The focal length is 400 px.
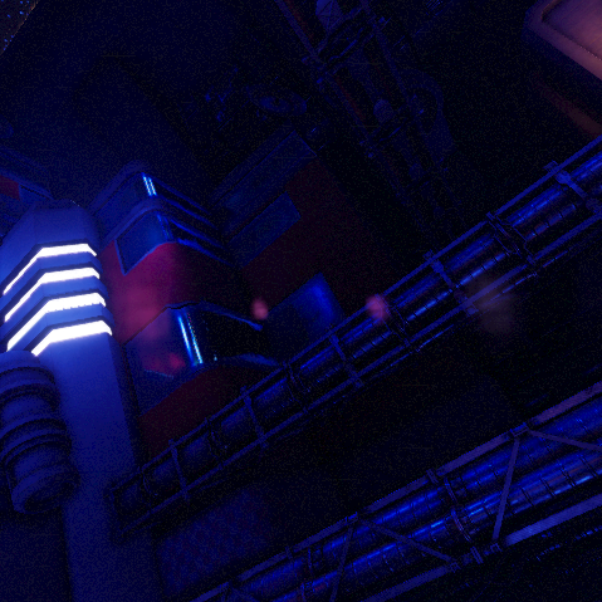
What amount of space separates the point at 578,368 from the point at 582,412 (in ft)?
63.2

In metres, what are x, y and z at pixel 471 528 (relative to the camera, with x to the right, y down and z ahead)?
(4.16, 5.53, 9.54)

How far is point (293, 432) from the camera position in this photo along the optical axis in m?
17.5

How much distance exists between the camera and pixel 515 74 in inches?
1798

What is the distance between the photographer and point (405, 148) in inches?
778

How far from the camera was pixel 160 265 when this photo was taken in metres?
27.5

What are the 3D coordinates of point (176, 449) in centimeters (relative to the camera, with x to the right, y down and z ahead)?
(-606, 728, 1966)

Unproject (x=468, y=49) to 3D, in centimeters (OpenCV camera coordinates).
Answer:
(2066, -3089, 4976)

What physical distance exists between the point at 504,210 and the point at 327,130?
149 feet

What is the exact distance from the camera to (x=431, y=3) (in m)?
48.0

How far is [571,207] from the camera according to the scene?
1365cm

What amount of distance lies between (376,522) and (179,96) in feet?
212

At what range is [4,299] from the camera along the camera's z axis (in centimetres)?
3096

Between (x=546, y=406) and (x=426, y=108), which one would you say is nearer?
(x=546, y=406)

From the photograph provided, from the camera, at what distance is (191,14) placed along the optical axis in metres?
53.5

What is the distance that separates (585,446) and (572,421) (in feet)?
4.54

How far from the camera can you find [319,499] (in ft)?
71.5

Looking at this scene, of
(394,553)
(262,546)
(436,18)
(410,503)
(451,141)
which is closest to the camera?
(394,553)

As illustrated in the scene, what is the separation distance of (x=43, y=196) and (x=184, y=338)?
32.4 meters

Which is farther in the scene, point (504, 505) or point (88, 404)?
point (88, 404)

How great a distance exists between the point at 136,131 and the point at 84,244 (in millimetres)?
30083

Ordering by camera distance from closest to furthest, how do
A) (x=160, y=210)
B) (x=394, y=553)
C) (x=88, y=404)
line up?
(x=394, y=553)
(x=88, y=404)
(x=160, y=210)
